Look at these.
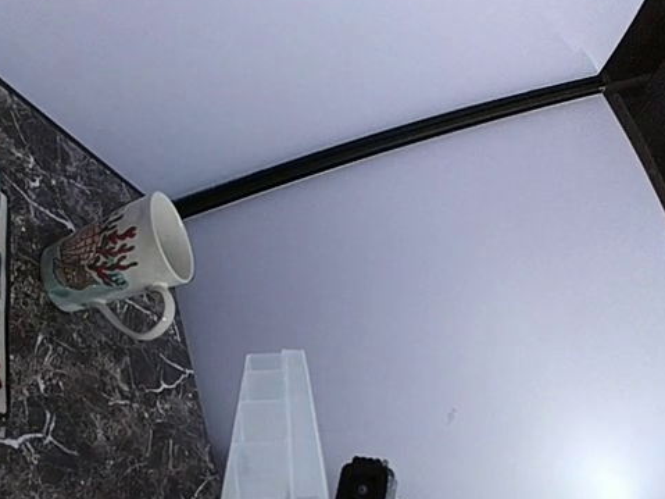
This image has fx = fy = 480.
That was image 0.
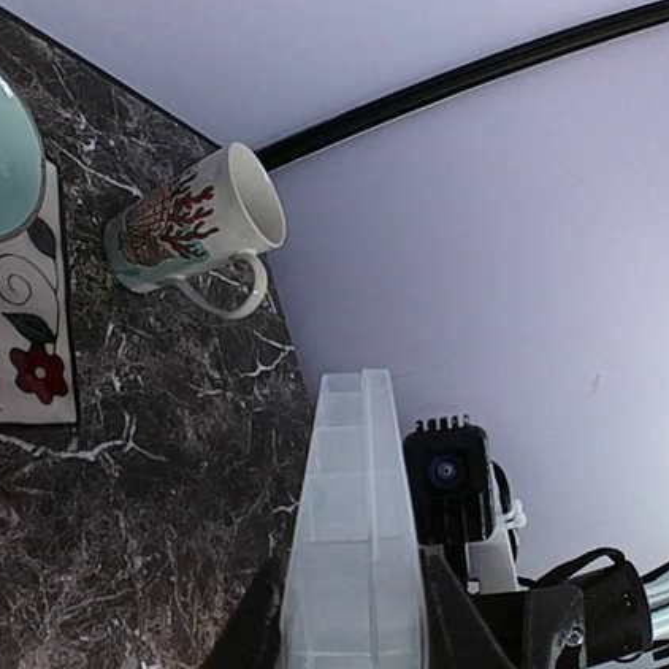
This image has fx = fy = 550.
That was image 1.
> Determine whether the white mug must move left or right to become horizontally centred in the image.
right
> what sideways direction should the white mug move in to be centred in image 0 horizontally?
right
